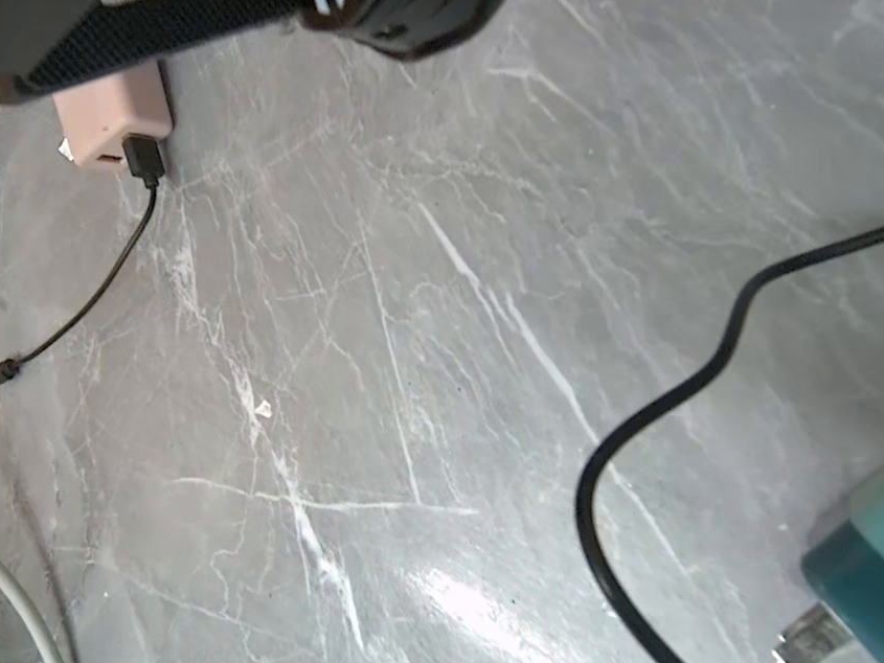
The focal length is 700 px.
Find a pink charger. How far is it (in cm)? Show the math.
Pixel: (115, 108)
Endpoints: (63, 140), (169, 105)
Apparent span = √((169 - 63)² + (140 - 105)²) = 112 px
Real span ≈ 4.5 cm
Depth = focal length · real span / apparent span = 700 · 4.5 / 112 = 28.1 cm
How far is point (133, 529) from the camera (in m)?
0.306
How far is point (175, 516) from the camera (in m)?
0.290
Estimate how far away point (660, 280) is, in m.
0.181
